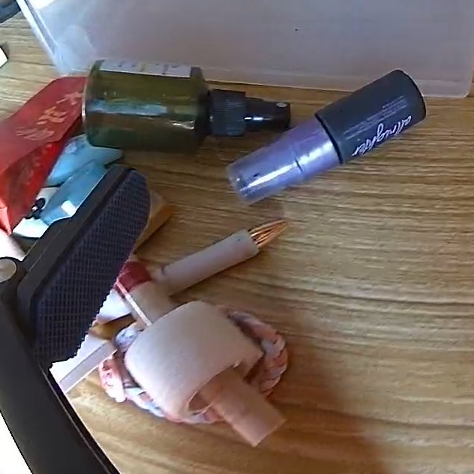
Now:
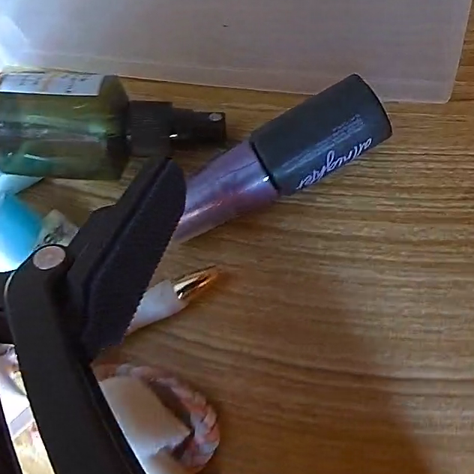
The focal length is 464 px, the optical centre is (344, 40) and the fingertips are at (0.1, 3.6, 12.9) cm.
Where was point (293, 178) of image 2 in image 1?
[351, 145]
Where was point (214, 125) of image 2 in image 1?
[281, 110]
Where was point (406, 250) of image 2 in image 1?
[439, 204]
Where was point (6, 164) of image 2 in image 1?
[96, 137]
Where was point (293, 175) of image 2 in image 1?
[352, 141]
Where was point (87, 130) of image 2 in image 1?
[172, 111]
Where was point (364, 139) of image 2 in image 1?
[406, 116]
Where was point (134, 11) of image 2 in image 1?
[201, 21]
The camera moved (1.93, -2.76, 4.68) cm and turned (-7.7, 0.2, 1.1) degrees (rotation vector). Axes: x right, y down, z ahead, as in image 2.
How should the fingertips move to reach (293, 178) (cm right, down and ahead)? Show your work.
Match in image 1: (351, 145)
Lens distortion: small
Corrected for the turn = (351, 145) rotated by (7.7, -0.2, -1.1) degrees = (351, 81)
Parallax in y = 81 - 178 = -97 px
Pixels from centre = 81 - 40 = 41 px
Depth = (focal length · move down - pixels from centre · move ahead) / parallax = (464 · (-2.76) - 41 · 4.68) / (-97) = (-1280.64 - 191.88) / (-97) = -1472.52 / (-97) = 15.2 cm
Right of the camera ≈ -1.7 cm
Down from the camera ≈ 4.7 cm
Offset = (right, down, depth) - fingertips = (-1.7, 4.7, 15.2) - (0.1, 3.6, 12.9) = (-1.8, 1.1, 2.3) cm
Between the fingers? no
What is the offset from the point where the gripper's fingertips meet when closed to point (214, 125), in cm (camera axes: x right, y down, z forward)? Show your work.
Match in image 1: (281, 110)
Lens distortion: small
Corrected for the turn = (281, 110) rotated by (7.7, -0.2, -1.1) degrees = (281, 48)
Parallax in y = 48 - 125 = -77 px
Pixels from centre = 48 - 40 = 8 px
Depth = (focal length · move down - pixels from centre · move ahead) / parallax = (464 · (-2.76) - 8 · 4.68) / (-77) = (-1280.64 - 37.44) / (-77) = -1318.08 / (-77) = 17.1 cm
Right of the camera ≈ -5.0 cm
Down from the camera ≈ 3.3 cm
Offset = (right, down, depth) - fingertips = (-5.0, 3.3, 17.1) - (0.1, 3.6, 12.9) = (-5.1, -0.3, 4.2) cm
Between the fingers? no
